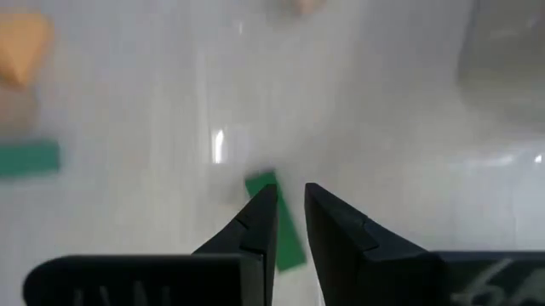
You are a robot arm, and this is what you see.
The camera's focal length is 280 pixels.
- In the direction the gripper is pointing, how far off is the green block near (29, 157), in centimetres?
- approx. 9.6 cm
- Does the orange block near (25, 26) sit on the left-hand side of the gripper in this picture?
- yes
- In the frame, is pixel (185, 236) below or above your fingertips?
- below
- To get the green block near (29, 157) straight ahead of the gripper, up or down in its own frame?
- down
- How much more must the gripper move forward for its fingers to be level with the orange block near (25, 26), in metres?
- approx. 0.138 m
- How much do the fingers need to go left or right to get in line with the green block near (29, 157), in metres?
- left 0.192 m
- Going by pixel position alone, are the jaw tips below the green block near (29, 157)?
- yes
